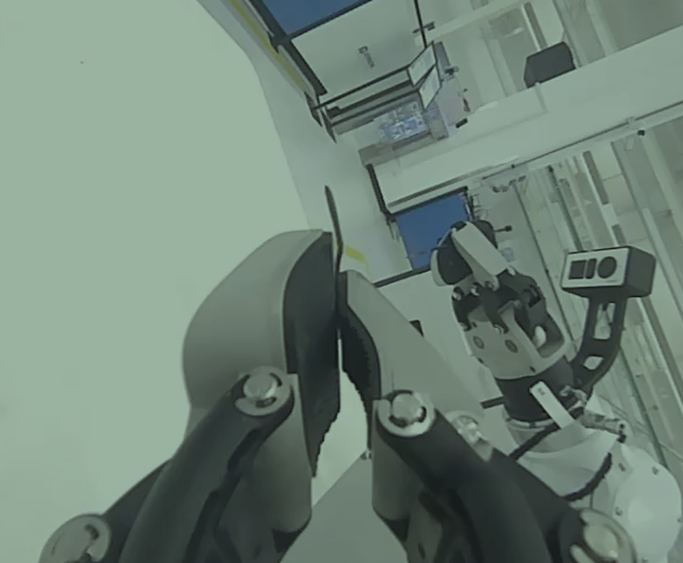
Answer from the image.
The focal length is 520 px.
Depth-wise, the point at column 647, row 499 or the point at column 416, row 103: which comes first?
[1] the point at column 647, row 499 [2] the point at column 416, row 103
[1]
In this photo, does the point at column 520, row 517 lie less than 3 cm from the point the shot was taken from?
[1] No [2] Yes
[1]
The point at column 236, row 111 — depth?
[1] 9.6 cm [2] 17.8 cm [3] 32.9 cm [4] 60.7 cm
[4]
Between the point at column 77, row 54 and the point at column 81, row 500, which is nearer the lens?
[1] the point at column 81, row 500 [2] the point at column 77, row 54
[1]
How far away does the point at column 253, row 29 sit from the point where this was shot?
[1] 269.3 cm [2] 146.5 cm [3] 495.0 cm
[1]
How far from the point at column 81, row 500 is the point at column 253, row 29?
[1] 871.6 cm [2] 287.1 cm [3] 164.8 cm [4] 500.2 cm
[2]
